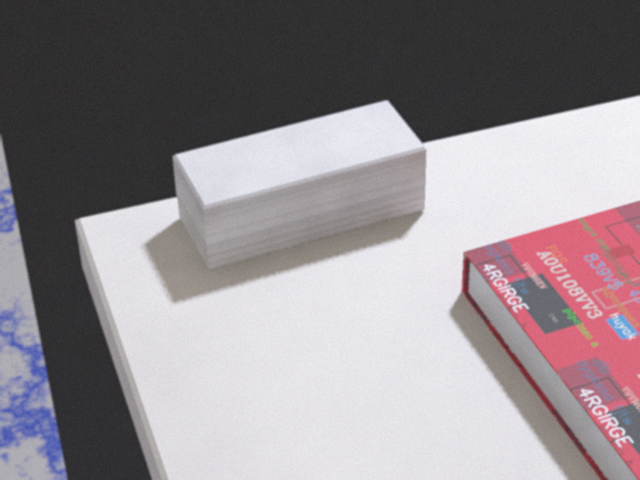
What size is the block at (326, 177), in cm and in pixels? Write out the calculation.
True span ≈ 10.5 cm
Endpoints: (179, 216), (426, 152)
Span in the image = √((426 - 179)² + (216 - 152)²) = 255 px
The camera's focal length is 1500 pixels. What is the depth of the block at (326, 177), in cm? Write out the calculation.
Depth = focal length · true span / span in the image = 1500 · 10.5 / 255 = 61.8 cm
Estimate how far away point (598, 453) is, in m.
0.515
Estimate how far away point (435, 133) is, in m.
0.987
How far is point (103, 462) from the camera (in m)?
1.075
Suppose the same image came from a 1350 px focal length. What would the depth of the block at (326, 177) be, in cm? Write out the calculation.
Depth = focal length · true span / span in the image = 1350 · 10.5 / 255 = 55.6 cm
